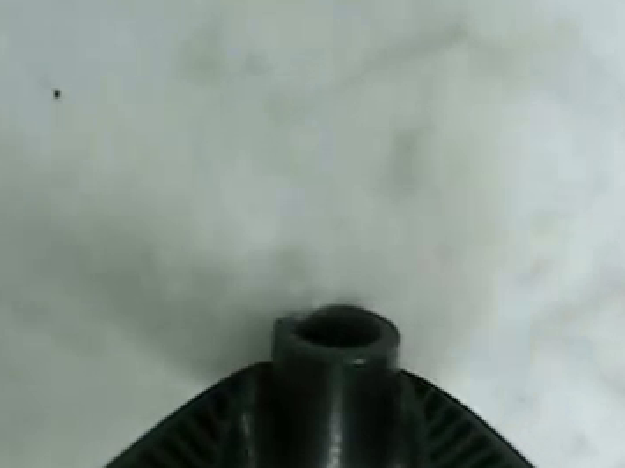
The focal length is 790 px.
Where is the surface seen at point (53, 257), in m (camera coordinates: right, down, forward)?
(-0.038, 0.004, 0.118)

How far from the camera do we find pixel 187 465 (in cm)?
10.3

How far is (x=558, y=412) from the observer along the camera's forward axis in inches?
4.72

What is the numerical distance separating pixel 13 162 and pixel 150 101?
0.022m

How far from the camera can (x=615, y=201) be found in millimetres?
109

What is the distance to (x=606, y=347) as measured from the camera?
11.6 centimetres

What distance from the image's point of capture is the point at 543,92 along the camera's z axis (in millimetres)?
106

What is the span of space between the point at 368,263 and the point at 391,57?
2.9cm

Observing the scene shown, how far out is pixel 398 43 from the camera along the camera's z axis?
105mm

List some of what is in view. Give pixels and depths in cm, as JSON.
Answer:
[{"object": "table", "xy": [36, 62], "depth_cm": 11.0}, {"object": "black sleeve", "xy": [333, 447], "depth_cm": 11.3}]

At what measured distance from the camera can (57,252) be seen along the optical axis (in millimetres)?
118

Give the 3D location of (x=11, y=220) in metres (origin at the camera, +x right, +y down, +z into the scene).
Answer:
(-0.043, -0.002, 0.117)

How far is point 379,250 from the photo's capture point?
114 mm

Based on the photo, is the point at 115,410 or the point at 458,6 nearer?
the point at 458,6

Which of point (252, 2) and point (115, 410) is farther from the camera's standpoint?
point (115, 410)

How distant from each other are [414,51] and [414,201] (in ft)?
0.067
